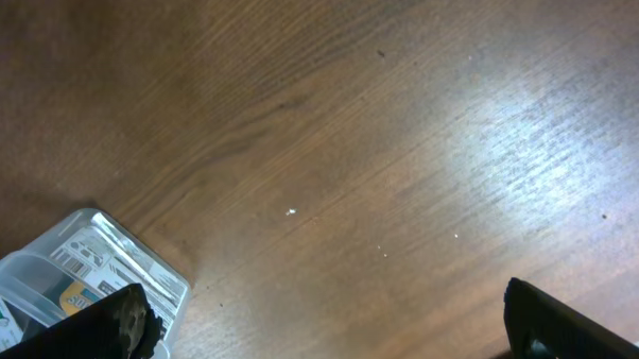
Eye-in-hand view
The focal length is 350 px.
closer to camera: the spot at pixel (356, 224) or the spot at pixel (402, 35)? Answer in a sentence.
Of the spot at pixel (356, 224) and the spot at pixel (402, 35), nearest the camera position is the spot at pixel (402, 35).
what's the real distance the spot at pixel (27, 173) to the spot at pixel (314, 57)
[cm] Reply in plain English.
Straight-line distance, the spot at pixel (27, 173) to the spot at pixel (314, 57): 22.9 centimetres.
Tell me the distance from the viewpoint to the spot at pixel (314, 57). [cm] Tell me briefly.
The depth of the spot at pixel (314, 57) is 22.3 centimetres.
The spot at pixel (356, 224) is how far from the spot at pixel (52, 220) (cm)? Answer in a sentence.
The straight-line distance between the spot at pixel (52, 220) and the spot at pixel (356, 224) is 24.0 centimetres.
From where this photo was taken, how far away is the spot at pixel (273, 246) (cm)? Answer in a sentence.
Looking through the camera, the spot at pixel (273, 246) is about 28.1 centimetres away.
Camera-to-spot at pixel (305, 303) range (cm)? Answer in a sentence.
Seen from the camera, the spot at pixel (305, 303) lies at a depth of 30.6 centimetres.
